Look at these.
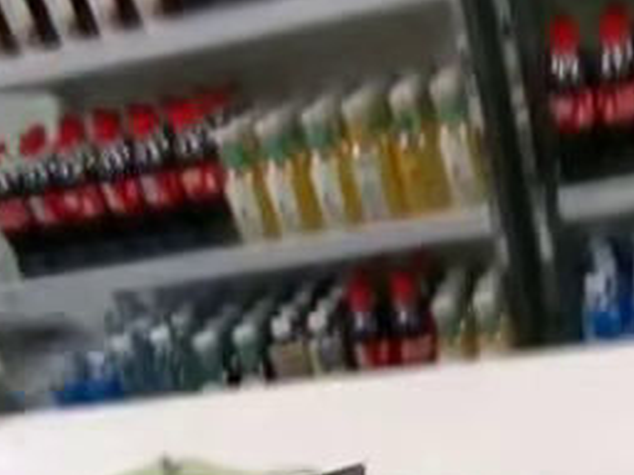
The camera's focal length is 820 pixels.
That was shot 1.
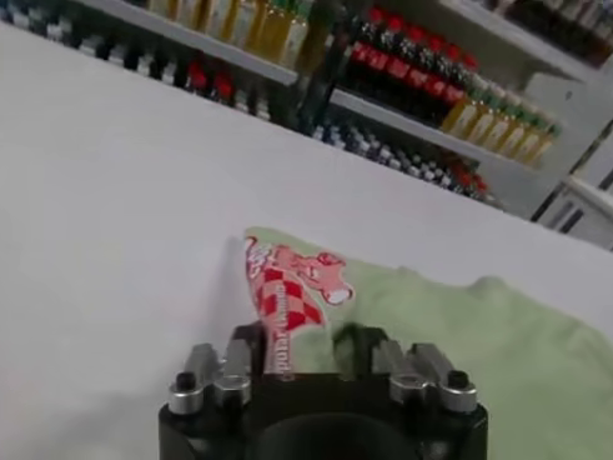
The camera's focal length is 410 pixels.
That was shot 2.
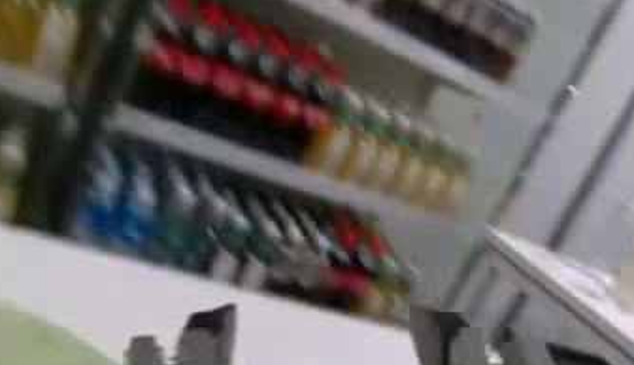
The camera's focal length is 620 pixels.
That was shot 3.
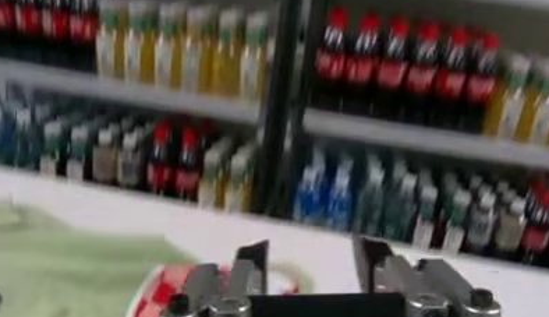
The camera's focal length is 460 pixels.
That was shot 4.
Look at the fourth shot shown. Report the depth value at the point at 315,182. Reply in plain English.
1.20 m, roughly.
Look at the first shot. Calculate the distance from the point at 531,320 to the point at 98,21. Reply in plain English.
Just about 0.87 m.
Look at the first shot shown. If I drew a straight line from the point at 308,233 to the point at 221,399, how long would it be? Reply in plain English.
About 0.80 m apart.
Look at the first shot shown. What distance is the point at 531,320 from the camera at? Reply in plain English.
About 1.24 m.
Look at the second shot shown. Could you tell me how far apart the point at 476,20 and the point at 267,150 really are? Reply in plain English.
I'd say 1.12 m.
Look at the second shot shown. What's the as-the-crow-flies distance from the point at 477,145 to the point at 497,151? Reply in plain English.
About 0.09 m.
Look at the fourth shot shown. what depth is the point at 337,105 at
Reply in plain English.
Approximately 1.15 m.
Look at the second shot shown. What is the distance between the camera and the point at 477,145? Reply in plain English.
Depth: 1.51 m.
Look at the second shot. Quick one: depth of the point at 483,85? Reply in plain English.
It's 1.39 m away.
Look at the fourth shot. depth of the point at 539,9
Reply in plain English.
That's 1.28 m.
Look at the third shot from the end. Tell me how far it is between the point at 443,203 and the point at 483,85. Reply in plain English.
I get 1.00 m.
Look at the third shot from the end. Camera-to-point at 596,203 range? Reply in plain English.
Estimated at 1.35 m.
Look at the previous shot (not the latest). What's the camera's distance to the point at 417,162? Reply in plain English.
About 1.55 m.
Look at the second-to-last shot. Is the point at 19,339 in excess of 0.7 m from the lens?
no
